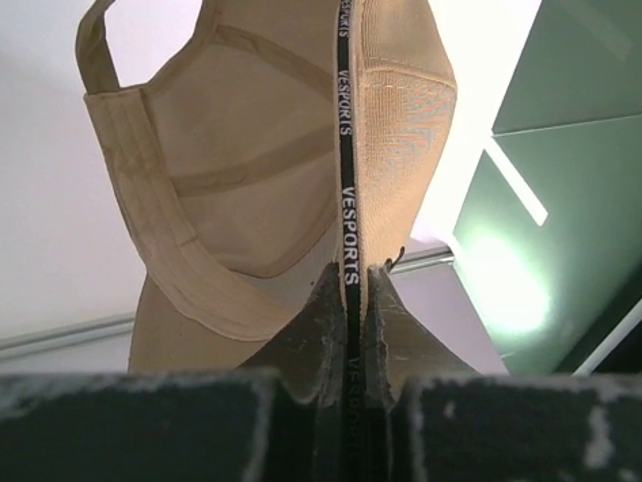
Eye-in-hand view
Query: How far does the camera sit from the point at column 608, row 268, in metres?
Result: 1.600 m
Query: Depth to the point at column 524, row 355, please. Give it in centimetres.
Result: 204.0 cm
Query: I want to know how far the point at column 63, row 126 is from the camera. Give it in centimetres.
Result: 63.9 cm
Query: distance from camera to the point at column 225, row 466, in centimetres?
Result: 3.2 cm
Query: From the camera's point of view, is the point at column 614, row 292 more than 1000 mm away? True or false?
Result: true
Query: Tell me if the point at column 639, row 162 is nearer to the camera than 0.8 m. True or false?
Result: false
